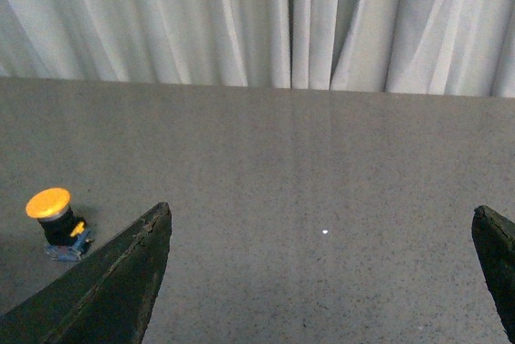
The forward distance from the fingertips along the gripper's pointing direction to the yellow button at (51, 201) is 18.9 cm.
To reach the yellow button at (51, 201), the hand has to go left.
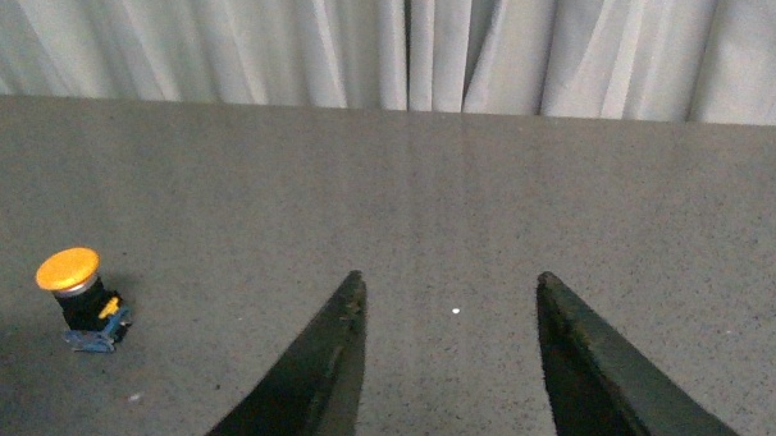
The forward distance from the fingertips along the gripper's pointing direction to the yellow button at (69, 267) is 18.8 cm.
To reach the yellow button at (69, 267), the hand has to go left.
